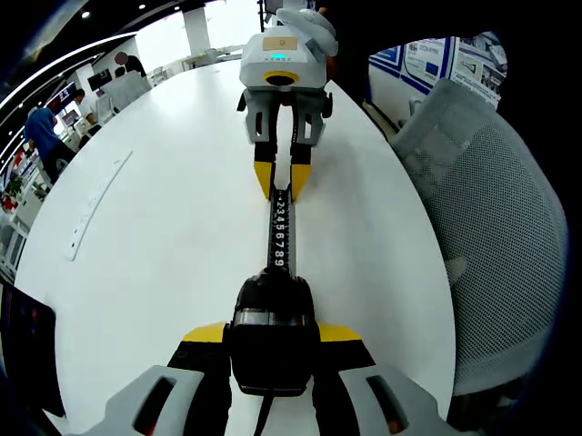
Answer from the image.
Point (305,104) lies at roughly 0.170m from the camera.
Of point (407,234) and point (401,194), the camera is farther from point (401,194).
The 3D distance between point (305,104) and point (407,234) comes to 0.192m.
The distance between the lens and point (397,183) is 0.249m.
